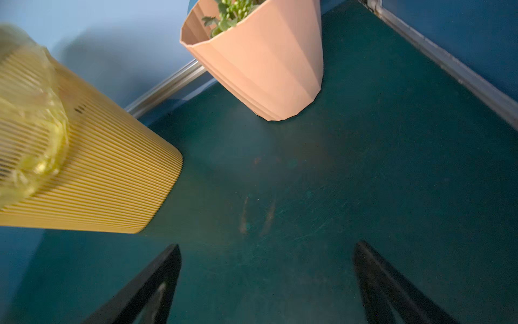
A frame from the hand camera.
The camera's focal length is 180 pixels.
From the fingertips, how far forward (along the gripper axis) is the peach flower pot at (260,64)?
about 183 millimetres

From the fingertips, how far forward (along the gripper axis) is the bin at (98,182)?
about 181 millimetres

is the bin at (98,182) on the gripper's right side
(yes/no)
no

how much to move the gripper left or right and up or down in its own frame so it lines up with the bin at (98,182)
263 millimetres left and 92 millimetres down

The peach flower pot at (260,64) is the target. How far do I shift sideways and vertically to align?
3 millimetres right and 73 millimetres up

